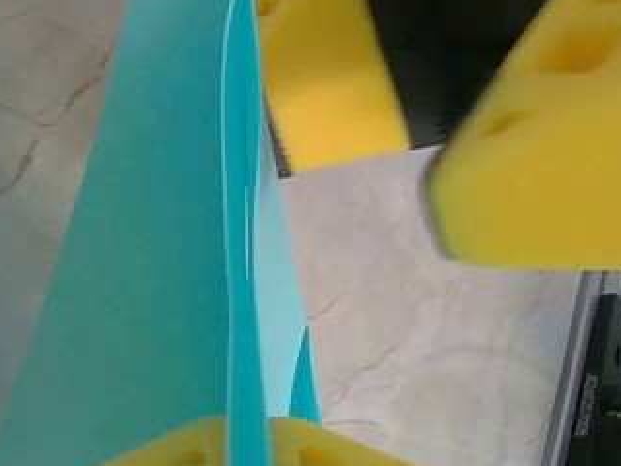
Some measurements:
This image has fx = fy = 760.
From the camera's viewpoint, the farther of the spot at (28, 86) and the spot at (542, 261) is the spot at (28, 86).
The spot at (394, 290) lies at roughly 277 mm from the camera.
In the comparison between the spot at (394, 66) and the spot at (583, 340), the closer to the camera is the spot at (394, 66).
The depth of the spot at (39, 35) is 169 mm.
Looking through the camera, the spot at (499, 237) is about 106 mm away.
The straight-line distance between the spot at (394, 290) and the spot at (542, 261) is 171 mm.
